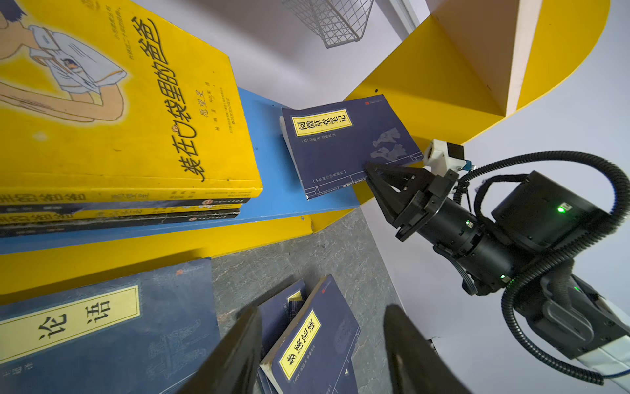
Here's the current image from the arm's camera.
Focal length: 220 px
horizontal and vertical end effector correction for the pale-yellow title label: right: 0.008m, then up: 0.030m
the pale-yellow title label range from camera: 0.316m
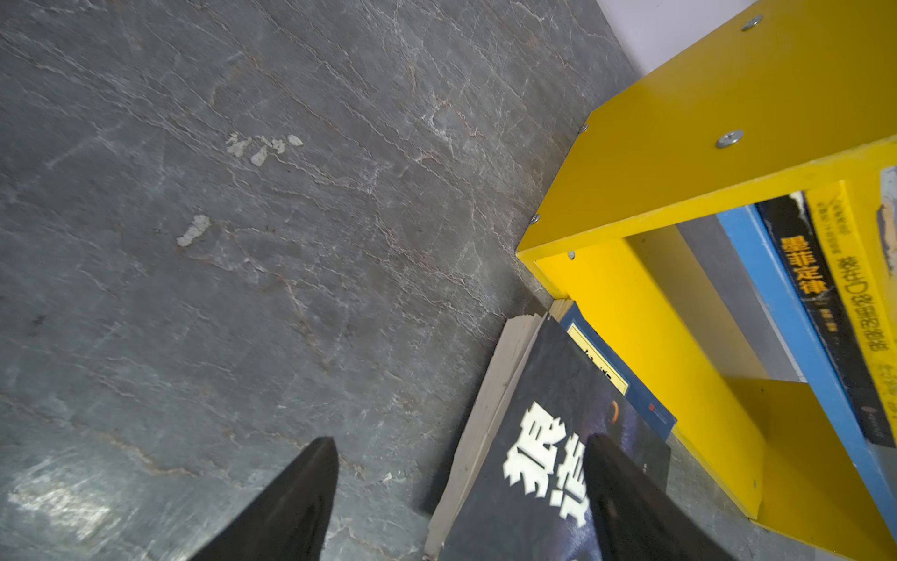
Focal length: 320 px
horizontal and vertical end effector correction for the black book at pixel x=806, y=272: right: 0.174m, then up: 0.020m
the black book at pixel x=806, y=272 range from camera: 0.155m
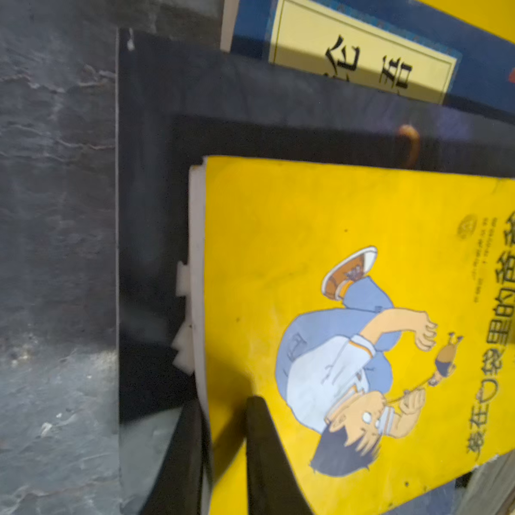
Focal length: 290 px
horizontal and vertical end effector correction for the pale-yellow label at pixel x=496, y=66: right: 0.128m, then up: 0.100m
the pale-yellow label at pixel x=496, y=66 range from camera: 0.132m
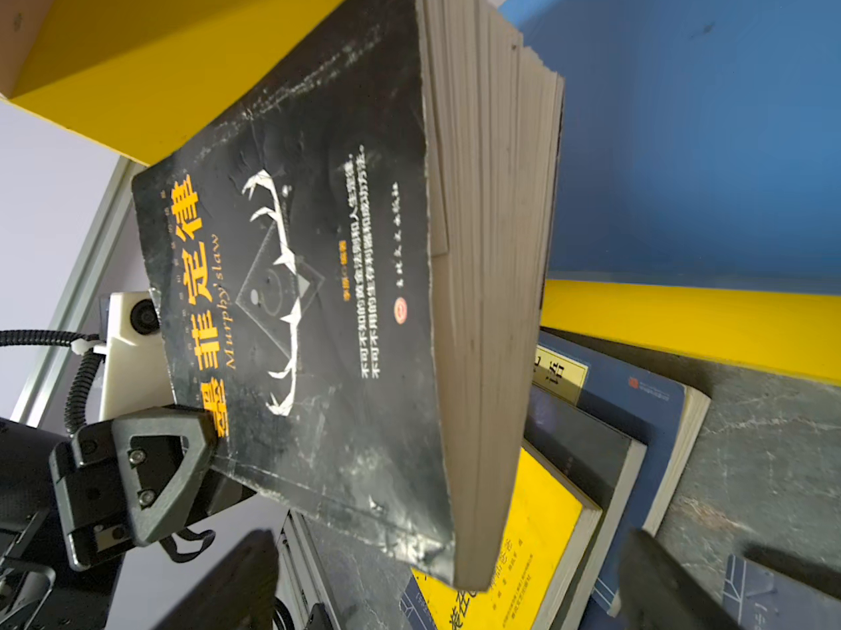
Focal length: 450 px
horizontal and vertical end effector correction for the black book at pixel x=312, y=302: left: 0.043m, then up: 0.023m
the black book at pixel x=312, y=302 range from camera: 0.146m
